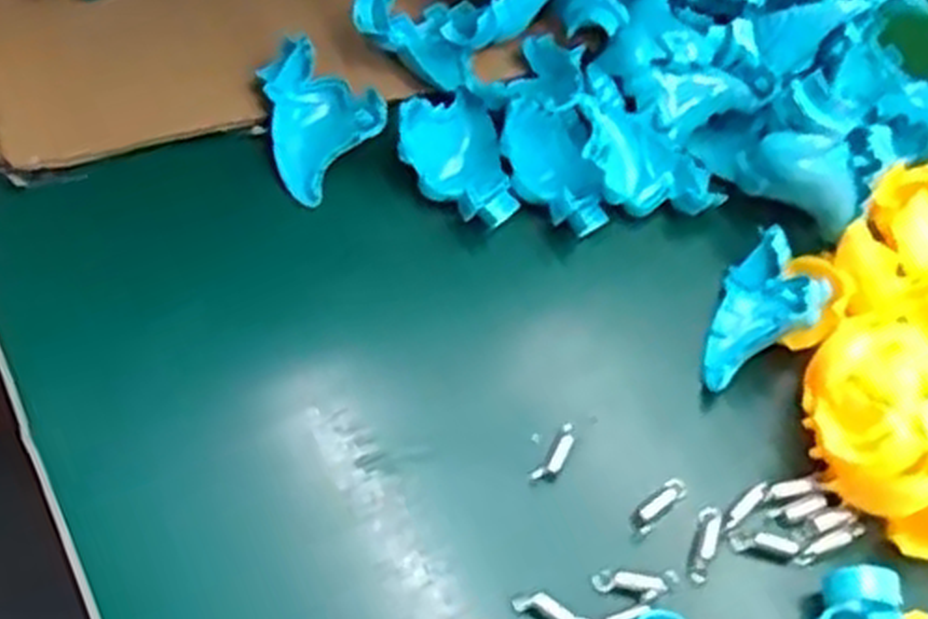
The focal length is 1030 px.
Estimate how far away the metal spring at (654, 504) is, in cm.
38.7
